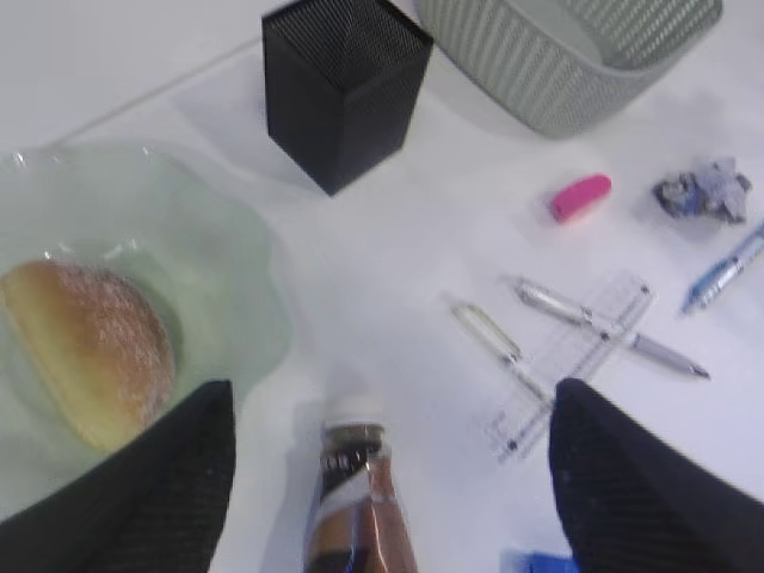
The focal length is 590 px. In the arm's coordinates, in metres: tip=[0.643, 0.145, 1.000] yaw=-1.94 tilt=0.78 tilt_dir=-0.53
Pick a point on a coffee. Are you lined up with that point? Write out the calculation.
Coffee: pixel (358, 503)
Spot straight below the gripper: (329, 476)
Offset right in the image: about 0.014 m
Offset up in the image: about -0.012 m
Image right, in the arm's axes = (cos(yaw), sin(yaw)) = (cos(-1.94), sin(-1.94)) = (-0.361, -0.933)
Image up, in the arm's axes = (-sin(yaw), cos(yaw)) = (0.933, -0.361)
Move = offset right * image right + offset up * image up = 0.014 * (-0.361, -0.933) + (-0.012) * (0.933, -0.361) = (-0.016, -0.009) m
Goal = tip + move = (0.643, 0.145) + (-0.016, -0.009) = (0.627, 0.136) m
Distance to move = sqrt((-0.016)^2 + (-0.009)^2) = 0.018 m
Lined up (within 0.02 m)? 0.018 < 0.02, so yes
